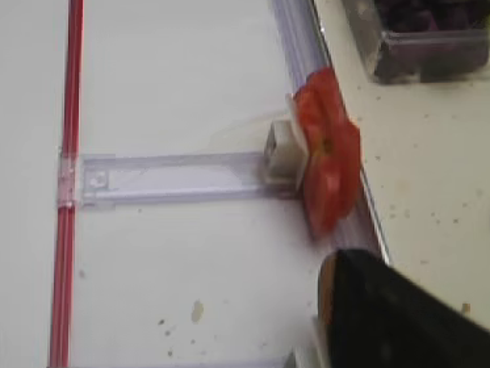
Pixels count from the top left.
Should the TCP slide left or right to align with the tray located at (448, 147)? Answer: right
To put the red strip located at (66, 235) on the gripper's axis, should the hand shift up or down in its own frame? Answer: down
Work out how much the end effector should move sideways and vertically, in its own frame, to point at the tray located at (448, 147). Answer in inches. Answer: right by 7.7, then down by 3.5
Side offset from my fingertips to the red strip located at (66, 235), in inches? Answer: left by 2.2
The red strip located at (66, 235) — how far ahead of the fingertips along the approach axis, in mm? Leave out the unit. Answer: 245
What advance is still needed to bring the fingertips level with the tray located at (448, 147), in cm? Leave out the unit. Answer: 29.9
